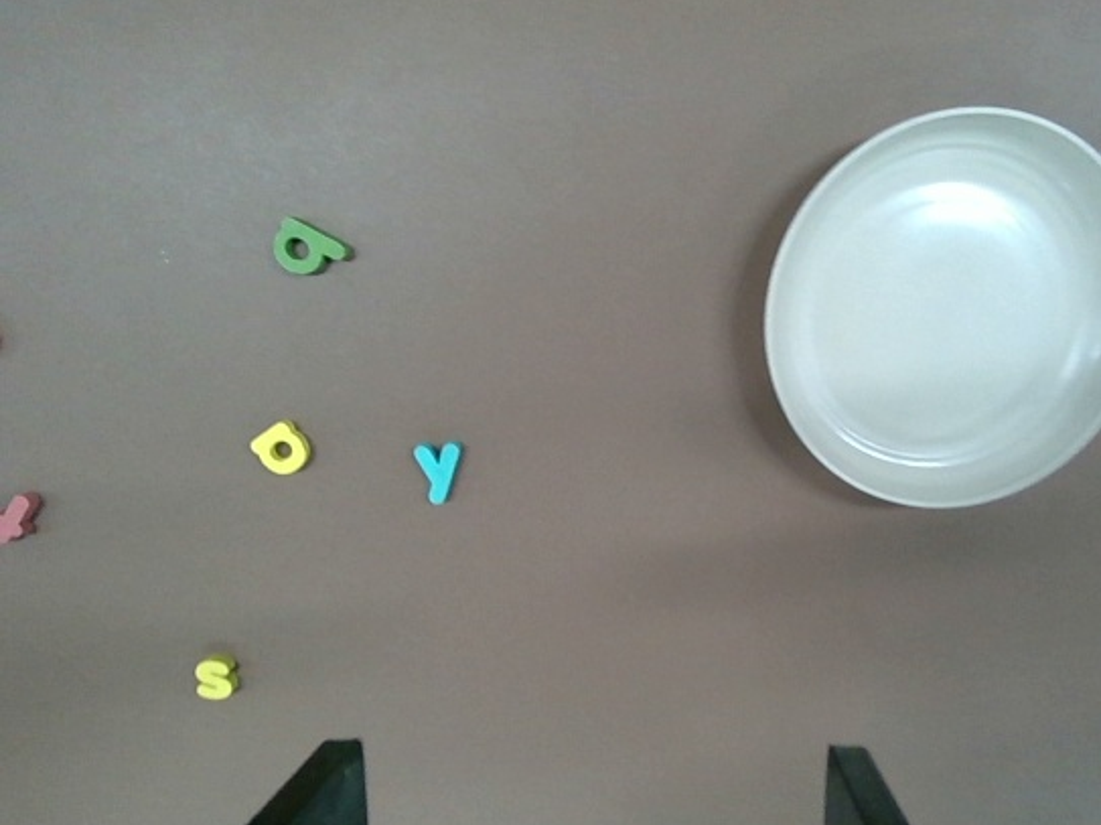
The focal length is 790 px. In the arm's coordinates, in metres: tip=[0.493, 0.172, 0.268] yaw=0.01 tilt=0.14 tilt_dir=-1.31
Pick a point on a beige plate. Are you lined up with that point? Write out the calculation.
Beige plate: pixel (960, 309)
Where the gripper would land: (611, 463)
Offset right in the picture: about 0.186 m
Offset up in the picture: about 0.081 m
Picture right, in the arm's axes = (cos(yaw), sin(yaw)) = (cos(0.01), sin(0.01)) = (1.000, 0.010)
Picture up, in the arm's axes = (-sin(yaw), cos(yaw)) = (-0.010, 1.000)
Move = offset right * picture right + offset up * picture up = 0.186 * (1.000, 0.010) + 0.081 * (-0.010, 1.000) = (0.185, 0.083) m
New position = tip + move = (0.493, 0.172) + (0.185, 0.083) = (0.678, 0.255) m
Length of the move = sqrt(0.185^2 + 0.083^2) = 0.203 m
Lined up (within 0.02 m)? 0.203 >= 0.02, so no
